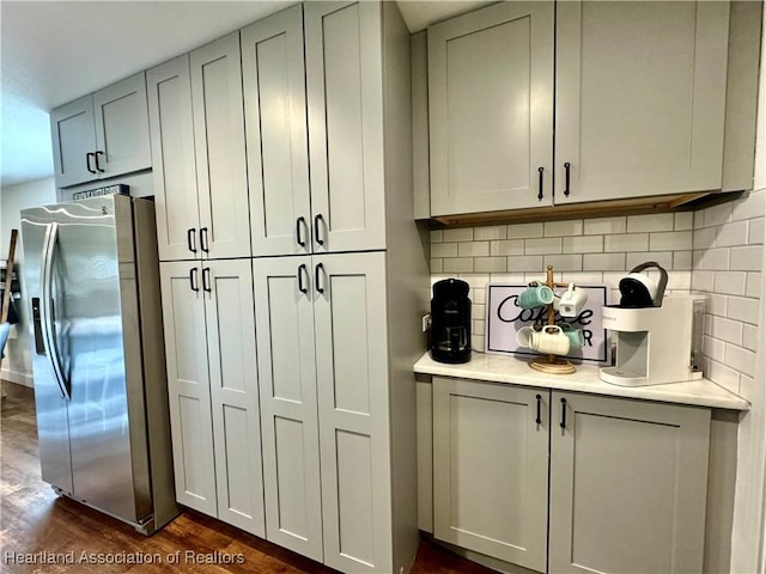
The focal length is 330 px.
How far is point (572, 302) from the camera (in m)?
1.355
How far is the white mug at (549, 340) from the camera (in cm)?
137.3
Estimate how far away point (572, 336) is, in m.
1.368
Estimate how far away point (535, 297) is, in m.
1.387
